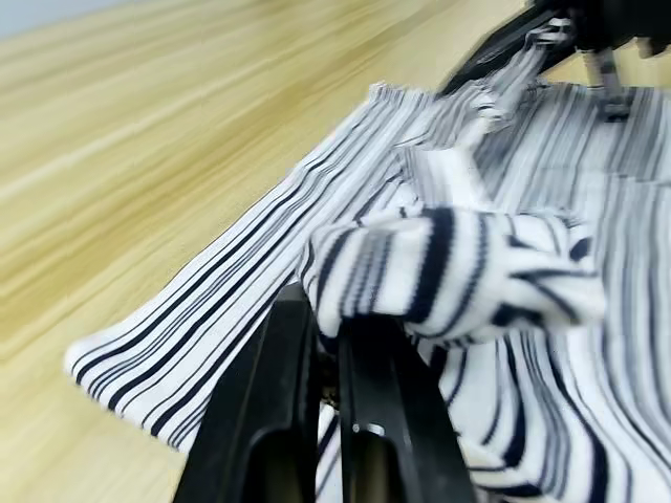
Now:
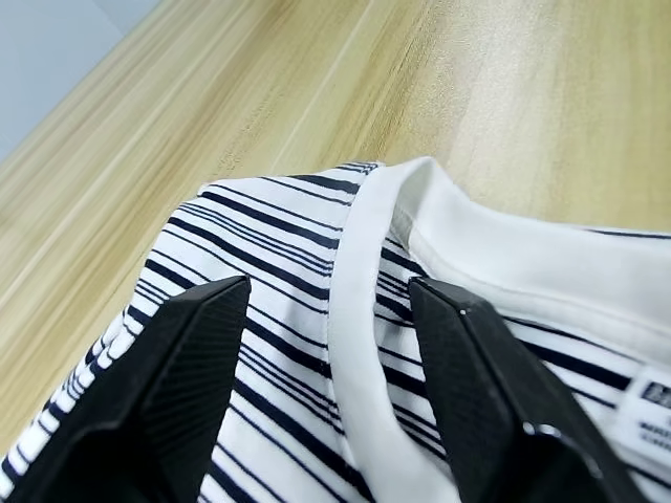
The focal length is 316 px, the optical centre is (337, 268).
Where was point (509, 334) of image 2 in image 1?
on the gripper
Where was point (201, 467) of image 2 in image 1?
on the gripper
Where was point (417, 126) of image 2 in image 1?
hidden
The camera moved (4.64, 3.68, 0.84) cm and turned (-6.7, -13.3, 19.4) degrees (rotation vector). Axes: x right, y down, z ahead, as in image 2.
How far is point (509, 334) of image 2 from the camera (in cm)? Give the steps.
Same point in image 1: it moves with the camera, so can't triangulate
Depth by eye ~ 6.2 cm
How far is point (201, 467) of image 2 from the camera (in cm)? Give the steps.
Same point in image 1: it moves with the camera, so can't triangulate
Depth by eye ~ 6.9 cm
